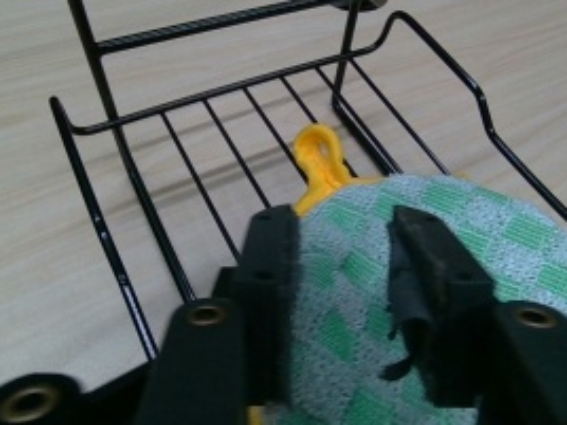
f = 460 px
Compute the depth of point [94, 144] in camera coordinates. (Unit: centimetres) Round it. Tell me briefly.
Measured from the camera, point [94, 144] is 21 centimetres away.
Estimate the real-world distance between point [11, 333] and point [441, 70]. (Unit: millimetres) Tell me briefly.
The vector from point [11, 333] to point [441, 70] has a length of 242 millimetres.
